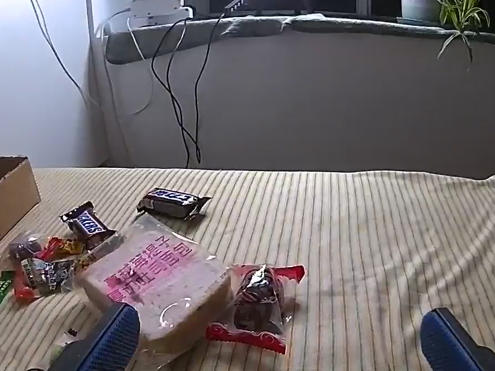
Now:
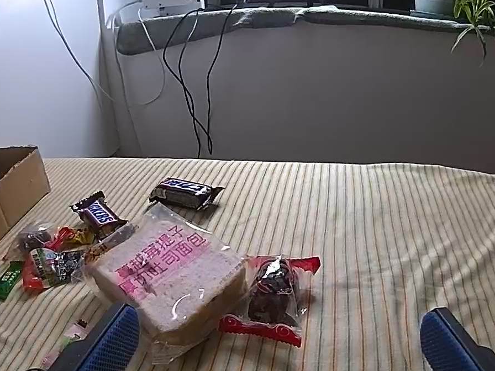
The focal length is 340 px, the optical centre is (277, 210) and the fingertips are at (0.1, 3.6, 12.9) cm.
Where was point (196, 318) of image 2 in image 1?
[183, 327]
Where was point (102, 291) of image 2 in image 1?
[91, 300]
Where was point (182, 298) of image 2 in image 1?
[169, 307]
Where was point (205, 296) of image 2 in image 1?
[191, 305]
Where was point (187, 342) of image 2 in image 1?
[174, 350]
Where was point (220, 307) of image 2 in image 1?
[206, 316]
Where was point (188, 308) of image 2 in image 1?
[174, 317]
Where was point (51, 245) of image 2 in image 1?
[41, 256]
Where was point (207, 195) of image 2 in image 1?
[194, 204]
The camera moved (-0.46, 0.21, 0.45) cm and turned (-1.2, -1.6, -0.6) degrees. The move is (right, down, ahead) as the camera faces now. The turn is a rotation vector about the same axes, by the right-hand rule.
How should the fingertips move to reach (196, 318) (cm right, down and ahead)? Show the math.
Match in image 1: (183, 327)
Lens distortion: too large to triangulate
Depth ≈ 19.8 cm
Right of the camera ≈ -4.9 cm
Down from the camera ≈ 6.7 cm
From the fingertips = (right, down, depth) − fingertips = (-4.9, 6.7, 19.8) − (0.1, 3.6, 12.9) = (-5.0, 3.1, 6.9) cm
Between the fingers? no
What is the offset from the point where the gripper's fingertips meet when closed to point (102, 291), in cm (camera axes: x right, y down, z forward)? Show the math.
Match in image 1: (91, 300)
Lens distortion: too large to triangulate
Depth ≈ 23.3 cm
Right of the camera ≈ -13.5 cm
Down from the camera ≈ 6.3 cm
From the fingertips = (right, down, depth) − fingertips = (-13.5, 6.3, 23.3) − (0.1, 3.6, 12.9) = (-13.6, 2.7, 10.4) cm
Between the fingers? no
